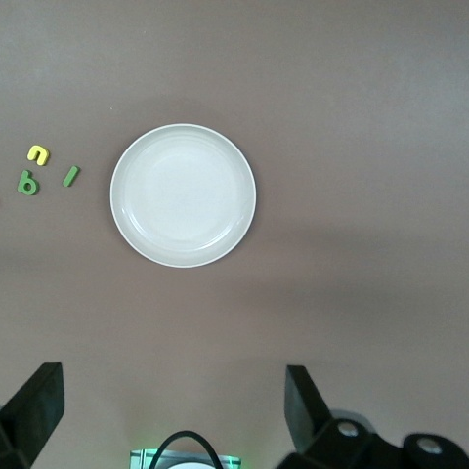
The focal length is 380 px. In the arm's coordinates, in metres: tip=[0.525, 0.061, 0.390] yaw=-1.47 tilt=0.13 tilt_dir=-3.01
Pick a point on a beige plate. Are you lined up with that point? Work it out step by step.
Beige plate: at (183, 195)
Going straight down, the gripper lands at: (190, 210)
Gap right in the picture ≈ -0.010 m
Gap up in the picture ≈ 0.022 m
Picture right, in the arm's axes = (cos(yaw), sin(yaw)) = (cos(-1.47), sin(-1.47)) = (0.101, -0.995)
Picture up, in the arm's axes = (-sin(yaw), cos(yaw)) = (0.995, 0.101)
Move = gap right · picture right + gap up · picture up = -0.010 · (0.101, -0.995) + 0.022 · (0.995, 0.101) = (0.021, 0.012) m
Goal = tip + move = (0.525, 0.061) + (0.021, 0.012) = (0.546, 0.073) m
Length of the move = √(0.021² + 0.012²) = 0.024 m
Lined up (within 0.02 m)? 0.024 ≥ 0.02, so no
